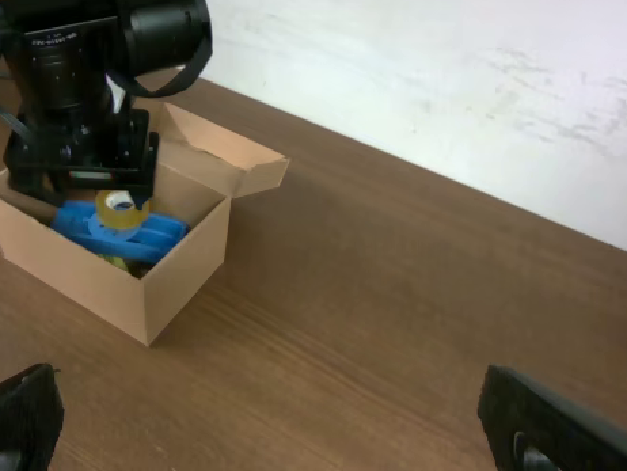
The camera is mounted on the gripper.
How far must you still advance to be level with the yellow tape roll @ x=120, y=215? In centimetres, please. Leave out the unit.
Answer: 34.4
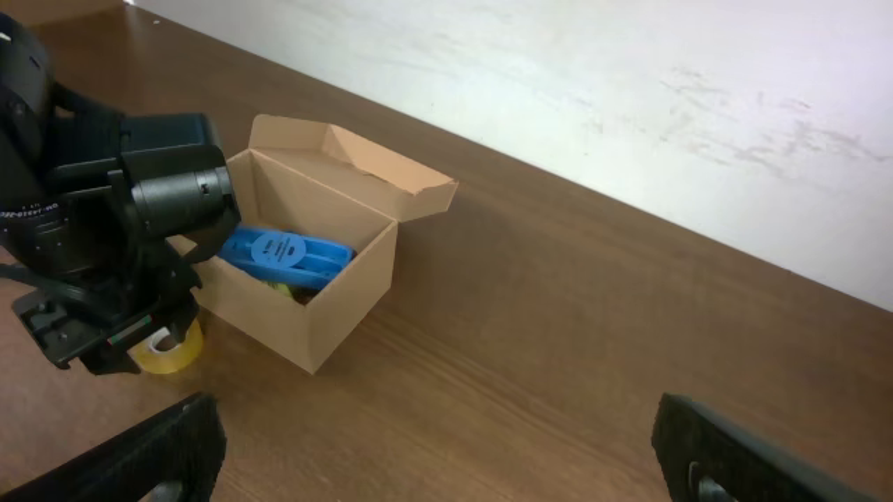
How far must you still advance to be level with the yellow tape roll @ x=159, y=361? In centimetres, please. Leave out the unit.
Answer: 24.0
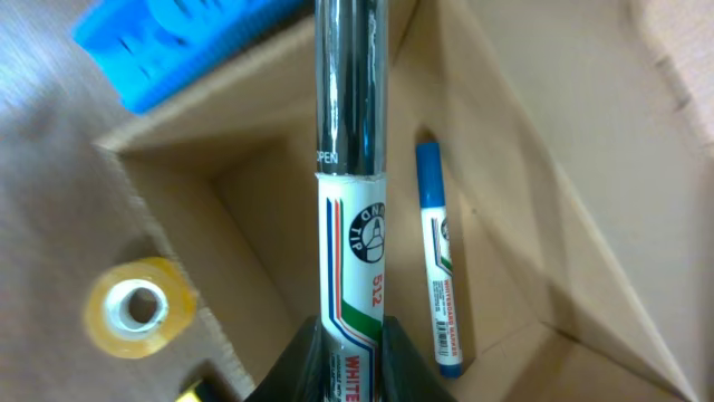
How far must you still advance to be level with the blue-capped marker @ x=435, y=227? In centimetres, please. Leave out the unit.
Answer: 11.4
